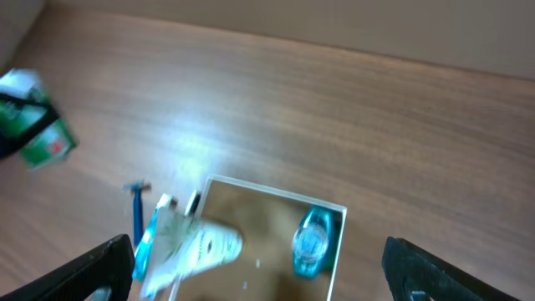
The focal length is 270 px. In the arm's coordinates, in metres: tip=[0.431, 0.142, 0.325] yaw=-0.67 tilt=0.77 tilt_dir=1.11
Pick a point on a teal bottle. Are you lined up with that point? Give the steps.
Teal bottle: at (313, 247)
Spot straight below the gripper: (299, 243)
Gap right in the image ≈ 0.012 m
Gap up in the image ≈ -0.003 m
Image right, in the arm's axes = (cos(yaw), sin(yaw)) = (cos(-0.67), sin(-0.67)) = (0.784, -0.621)
Image up, in the arm's axes = (-sin(yaw), cos(yaw)) = (0.621, 0.784)
Move = gap right × image right + gap up × image up = 0.012 × (0.784, -0.621) + (-0.003) × (0.621, 0.784) = (0.008, -0.010) m
New position = tip + move = (0.431, 0.142) + (0.008, -0.010) = (0.439, 0.132) m
Length of the move = √(0.008² + (-0.010)²) = 0.013 m
Lined up (within 0.02 m)? 0.013 < 0.02, so yes
